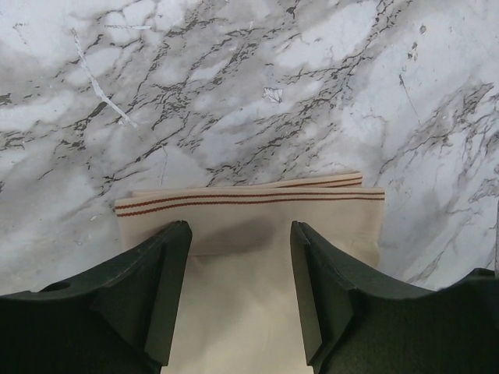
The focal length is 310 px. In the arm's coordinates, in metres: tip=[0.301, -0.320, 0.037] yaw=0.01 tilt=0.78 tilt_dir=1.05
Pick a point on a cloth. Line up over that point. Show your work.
Cloth: pixel (238, 325)
Going straight down, the gripper lands at: (224, 218)
Gap right in the picture ≈ 0.009 m
Gap up in the picture ≈ -0.072 m
Picture right, in the arm's axes = (cos(yaw), sin(yaw)) = (cos(0.01), sin(0.01)) = (1.000, 0.010)
Picture up, in the arm's axes = (-sin(yaw), cos(yaw)) = (-0.010, 1.000)
Move = gap right × picture right + gap up × picture up = 0.009 × (1.000, 0.010) + (-0.072) × (-0.010, 1.000) = (0.010, -0.072) m
New position = tip + move = (0.301, -0.320) + (0.010, -0.072) = (0.311, -0.392) m
Distance to move = √(0.010² + (-0.072)²) = 0.073 m
Lined up before the move (within 0.02 m)? 0.073 ≥ 0.02, so no
